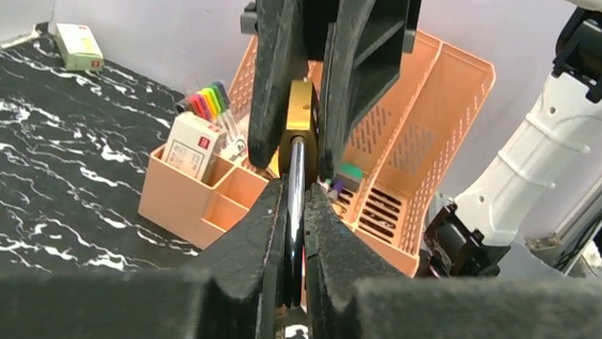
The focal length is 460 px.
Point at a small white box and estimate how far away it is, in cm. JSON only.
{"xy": [196, 135], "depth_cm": 52.3}
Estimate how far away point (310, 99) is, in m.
0.14
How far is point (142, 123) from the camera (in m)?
0.72
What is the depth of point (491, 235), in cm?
51.0
